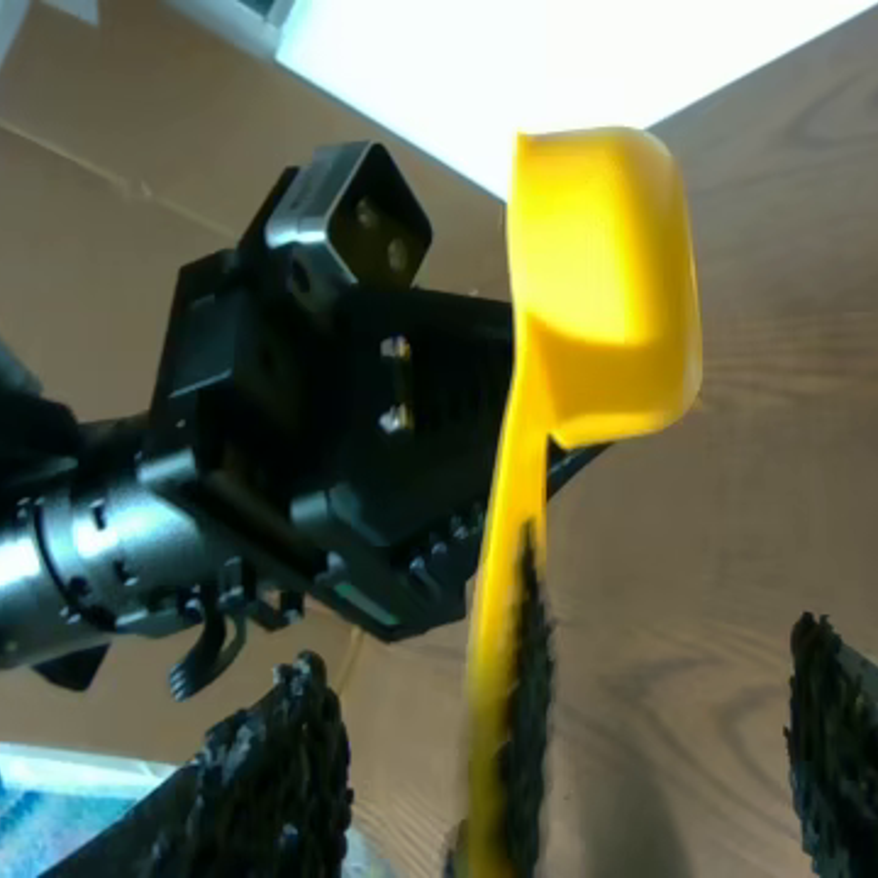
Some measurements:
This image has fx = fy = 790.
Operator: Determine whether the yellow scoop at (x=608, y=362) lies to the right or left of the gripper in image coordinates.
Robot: Right
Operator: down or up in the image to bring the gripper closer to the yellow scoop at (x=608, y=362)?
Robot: Up
